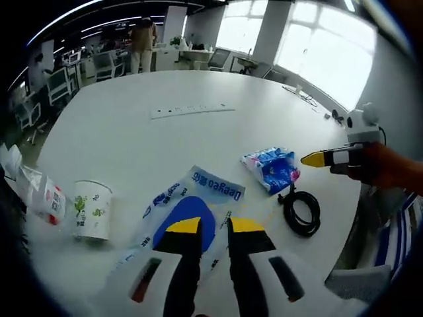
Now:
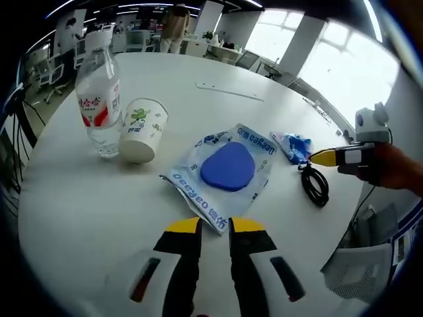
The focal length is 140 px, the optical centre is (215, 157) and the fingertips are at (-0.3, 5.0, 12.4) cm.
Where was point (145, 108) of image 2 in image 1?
[82, 195]
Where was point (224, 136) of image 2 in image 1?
[176, 191]
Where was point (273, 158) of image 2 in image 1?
[241, 202]
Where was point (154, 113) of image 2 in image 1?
[91, 197]
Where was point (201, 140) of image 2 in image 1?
[149, 206]
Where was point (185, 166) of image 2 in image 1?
[136, 244]
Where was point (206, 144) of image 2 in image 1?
[157, 207]
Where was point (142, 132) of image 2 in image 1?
[86, 225]
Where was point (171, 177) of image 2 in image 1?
[124, 260]
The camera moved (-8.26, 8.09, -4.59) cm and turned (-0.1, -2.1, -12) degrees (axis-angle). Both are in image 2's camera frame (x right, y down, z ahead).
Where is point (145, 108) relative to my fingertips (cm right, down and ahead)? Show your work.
In image 1: (82, 195)
Lens distortion: too large to triangulate
Depth by eye ≈ 16.9 cm
Right of the camera ≈ -9.9 cm
Down from the camera ≈ -6.8 cm
Offset = (right, down, depth) − fingertips = (-9.9, -6.8, 16.9) − (-0.3, 5.0, 12.4) = (-9.6, -11.8, 4.5) cm
Is that point where the fingertips would close? no
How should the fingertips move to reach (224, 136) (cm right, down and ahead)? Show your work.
In image 1: (176, 191)
Lens distortion: small
Corrected for the turn = (176, 191) rotated by (0.1, 2.1, 12) degrees = (175, 182)
Parallax in x = 175 − 224 = -49 px
Pixels from centre = 175 − 215 = -40 px
Depth = (focal length × move right − pixels from centre × move ahead) / parallax = (140 × (-8.26) − (-40) × (-4.59)) / (-49) = (-1156.4 − 183.6) / (-49) = -1340 / (-49) = 27.3 cm
Right of the camera = (x − centre x) × depth / focal length = (224 − 215) × 27.3 / 140 = 1.8 cm
Down from the camera = (y − centre y) × depth / focal length = (136 − 157) × 27.3 / 140 = -4.1 cm
Offset = (right, down, depth) − fingertips = (1.8, -4.1, 27.3) − (-0.3, 5.0, 12.4) = (2.1, -9.1, 14.9) cm
Is that point where the fingertips would close? no
